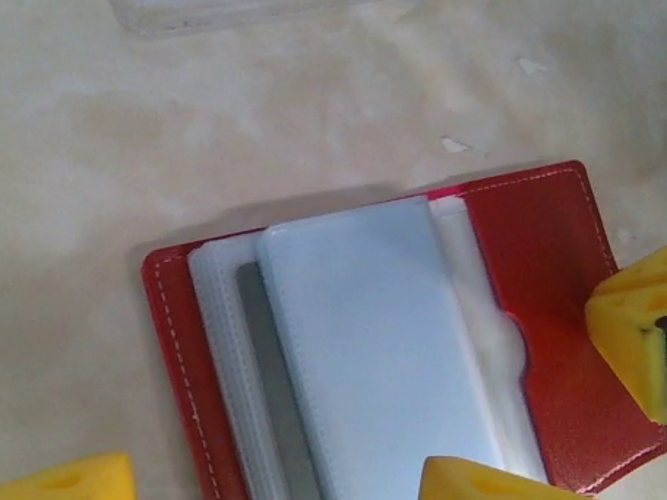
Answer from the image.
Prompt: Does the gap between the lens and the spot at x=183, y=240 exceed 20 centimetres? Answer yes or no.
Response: No.

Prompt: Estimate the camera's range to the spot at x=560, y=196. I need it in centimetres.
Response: ~20.0 centimetres.

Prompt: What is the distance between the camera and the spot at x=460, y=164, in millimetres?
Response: ~192 millimetres.

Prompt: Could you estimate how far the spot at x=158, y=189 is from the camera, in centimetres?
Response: ~14.2 centimetres.

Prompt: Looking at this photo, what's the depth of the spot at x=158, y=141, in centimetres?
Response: ~14.4 centimetres.

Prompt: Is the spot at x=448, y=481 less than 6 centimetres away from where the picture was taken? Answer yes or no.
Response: No.

